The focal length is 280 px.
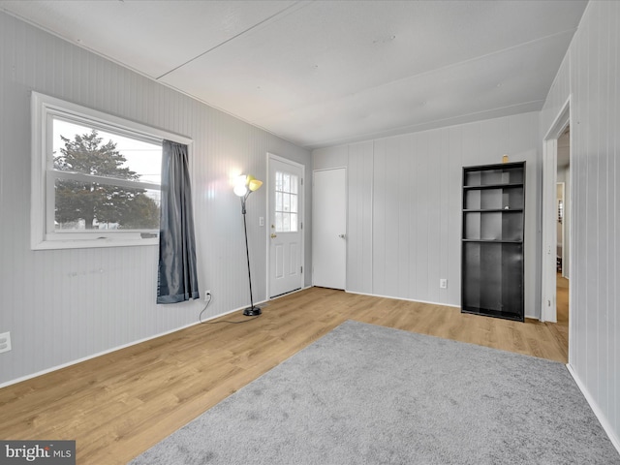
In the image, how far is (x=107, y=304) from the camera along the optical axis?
2.48 meters

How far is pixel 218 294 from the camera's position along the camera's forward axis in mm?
3484

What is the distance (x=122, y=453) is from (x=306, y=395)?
40.2 inches

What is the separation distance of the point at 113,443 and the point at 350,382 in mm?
1435

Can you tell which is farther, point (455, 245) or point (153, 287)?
point (455, 245)

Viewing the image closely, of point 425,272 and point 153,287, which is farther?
point 425,272

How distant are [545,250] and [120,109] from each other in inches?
189

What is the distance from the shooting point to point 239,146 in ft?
12.5

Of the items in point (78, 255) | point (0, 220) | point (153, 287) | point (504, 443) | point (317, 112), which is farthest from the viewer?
point (317, 112)

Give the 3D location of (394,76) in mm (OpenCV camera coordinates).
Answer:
(824, -1520, 2695)

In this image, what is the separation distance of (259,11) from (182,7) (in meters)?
0.51

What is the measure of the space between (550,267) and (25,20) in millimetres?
5431

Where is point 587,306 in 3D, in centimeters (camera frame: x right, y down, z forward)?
(183, 49, 183)

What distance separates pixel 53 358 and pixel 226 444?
5.73 feet

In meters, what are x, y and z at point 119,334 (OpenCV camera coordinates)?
(-1.76, 0.95, 2.57)

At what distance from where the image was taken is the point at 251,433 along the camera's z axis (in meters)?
1.50

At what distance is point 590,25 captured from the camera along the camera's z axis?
1816 millimetres

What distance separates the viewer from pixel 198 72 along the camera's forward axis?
8.75ft

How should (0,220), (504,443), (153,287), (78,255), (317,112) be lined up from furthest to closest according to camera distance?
(317,112) → (153,287) → (78,255) → (0,220) → (504,443)

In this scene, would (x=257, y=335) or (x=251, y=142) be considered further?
(x=251, y=142)

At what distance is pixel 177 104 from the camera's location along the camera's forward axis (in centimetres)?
304

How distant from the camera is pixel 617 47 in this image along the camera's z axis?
4.83ft

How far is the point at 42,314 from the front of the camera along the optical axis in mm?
2115
